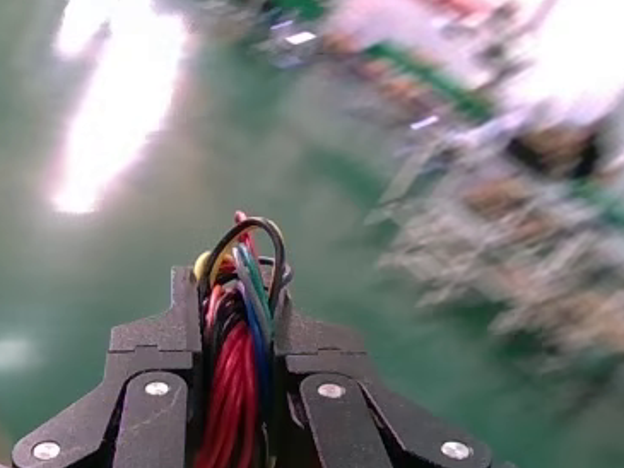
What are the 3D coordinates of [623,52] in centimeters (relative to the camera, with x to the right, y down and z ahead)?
(190.7, -112.9, 518.5)

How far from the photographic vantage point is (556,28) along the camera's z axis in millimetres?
5335

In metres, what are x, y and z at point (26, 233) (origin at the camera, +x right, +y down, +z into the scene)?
(-0.824, -0.006, 2.059)

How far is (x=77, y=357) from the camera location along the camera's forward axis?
174.7 cm

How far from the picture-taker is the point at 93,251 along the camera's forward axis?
217.3 cm

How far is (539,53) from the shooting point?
17.683 ft

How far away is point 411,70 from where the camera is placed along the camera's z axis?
223.72 inches

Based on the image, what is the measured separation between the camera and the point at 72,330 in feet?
5.989

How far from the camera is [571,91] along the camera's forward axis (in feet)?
17.445

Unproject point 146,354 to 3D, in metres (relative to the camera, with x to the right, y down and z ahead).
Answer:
(-0.028, 0.020, 0.122)

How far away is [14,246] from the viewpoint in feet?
6.456

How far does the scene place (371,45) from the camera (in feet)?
19.073
